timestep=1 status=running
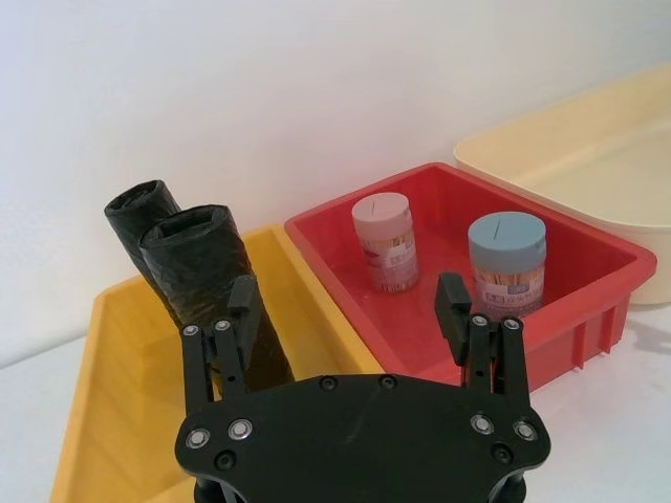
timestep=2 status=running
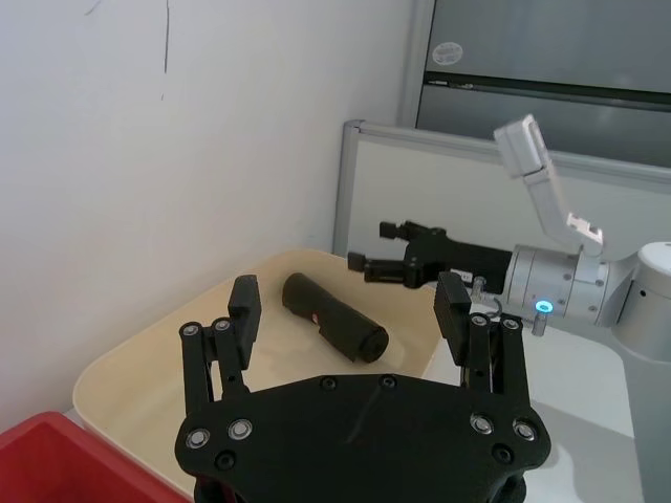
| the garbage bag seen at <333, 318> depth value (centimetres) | 55.6 |
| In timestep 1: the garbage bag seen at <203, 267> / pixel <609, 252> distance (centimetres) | 26.1 |
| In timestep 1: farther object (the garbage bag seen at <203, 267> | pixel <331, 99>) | pixel <331, 99> |
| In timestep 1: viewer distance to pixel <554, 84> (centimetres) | 56.6 |
